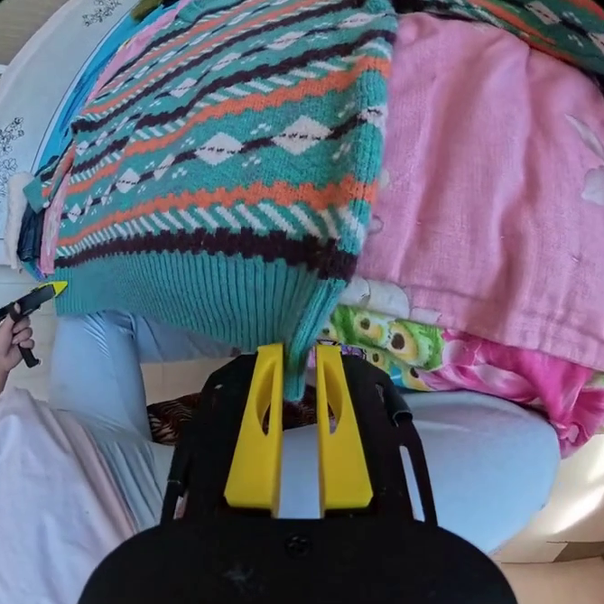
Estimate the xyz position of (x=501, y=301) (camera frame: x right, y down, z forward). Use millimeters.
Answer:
(135, -6, 142)

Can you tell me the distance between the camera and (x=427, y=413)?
223 mm

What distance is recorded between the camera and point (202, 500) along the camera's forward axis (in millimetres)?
49

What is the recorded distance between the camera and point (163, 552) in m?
0.031

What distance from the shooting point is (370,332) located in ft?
0.633

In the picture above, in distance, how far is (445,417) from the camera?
8.33 inches

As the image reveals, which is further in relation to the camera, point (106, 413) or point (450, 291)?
point (106, 413)

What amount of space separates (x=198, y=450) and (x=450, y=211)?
19.3cm

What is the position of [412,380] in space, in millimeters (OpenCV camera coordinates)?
(98, 66, 204)

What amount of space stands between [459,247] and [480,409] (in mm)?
169

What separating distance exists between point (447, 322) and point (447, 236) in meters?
0.061

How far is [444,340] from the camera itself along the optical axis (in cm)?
17.3

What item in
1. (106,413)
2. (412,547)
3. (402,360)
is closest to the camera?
(412,547)

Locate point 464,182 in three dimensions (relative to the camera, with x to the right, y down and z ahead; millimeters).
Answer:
(110, -87, 147)

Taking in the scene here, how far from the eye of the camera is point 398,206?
16.9 cm

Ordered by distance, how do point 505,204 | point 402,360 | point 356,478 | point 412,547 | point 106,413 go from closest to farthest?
point 412,547, point 356,478, point 505,204, point 402,360, point 106,413

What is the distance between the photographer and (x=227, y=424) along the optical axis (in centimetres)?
7.2

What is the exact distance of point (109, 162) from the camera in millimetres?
301

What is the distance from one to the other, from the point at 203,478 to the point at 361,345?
16.5cm

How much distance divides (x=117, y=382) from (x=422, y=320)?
0.505m

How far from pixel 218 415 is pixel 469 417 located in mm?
244

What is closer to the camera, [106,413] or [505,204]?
[505,204]
